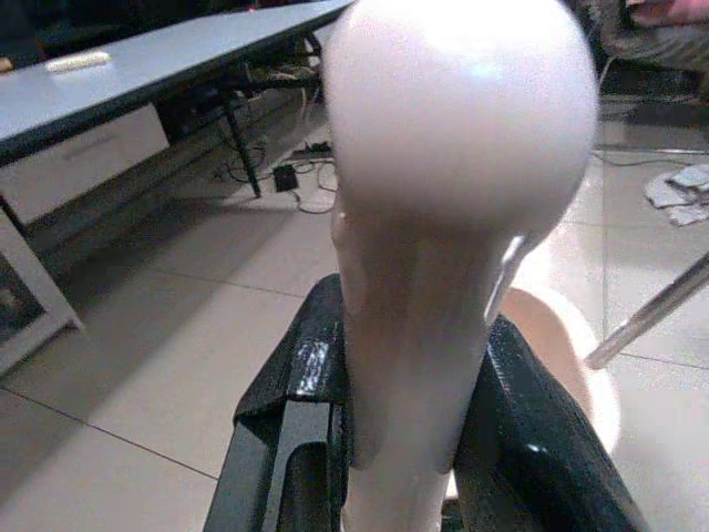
Seen from the camera, the point at (597, 277) lies at a depth of 110.5 centimeters.
The camera sees the point at (484, 345) at a depth of 6.0 centimeters.
From where the picture was taken, the point at (16, 61) is about 110.7 centimeters away.
The distance between the lens and the point at (678, 50) is 139.7 centimeters.
The range from the camera to the point at (687, 221) is 122.9 centimeters.
